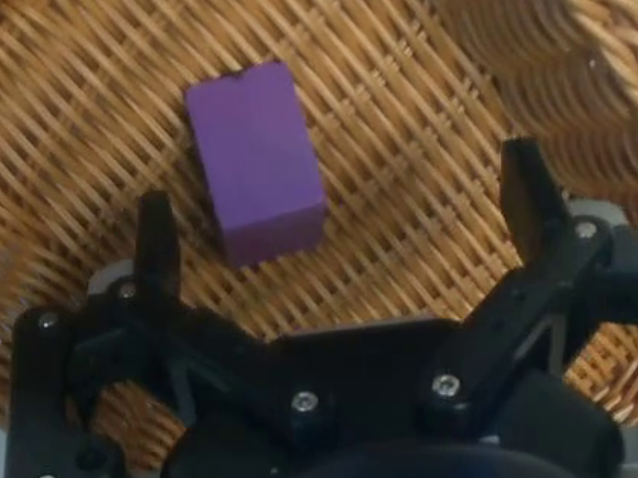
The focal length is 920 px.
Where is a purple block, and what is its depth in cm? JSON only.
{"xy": [255, 149], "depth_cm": 25.5}
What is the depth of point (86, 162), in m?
0.276
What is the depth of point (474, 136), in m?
0.289
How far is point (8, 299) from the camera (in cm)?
27.1
